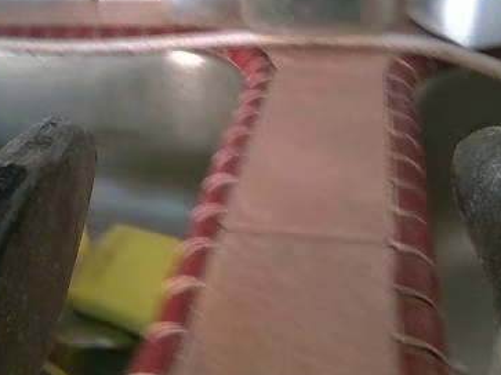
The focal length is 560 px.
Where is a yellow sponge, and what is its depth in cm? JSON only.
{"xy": [115, 287], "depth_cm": 35.1}
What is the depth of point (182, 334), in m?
0.166
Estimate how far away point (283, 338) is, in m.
0.162
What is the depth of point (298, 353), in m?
0.157
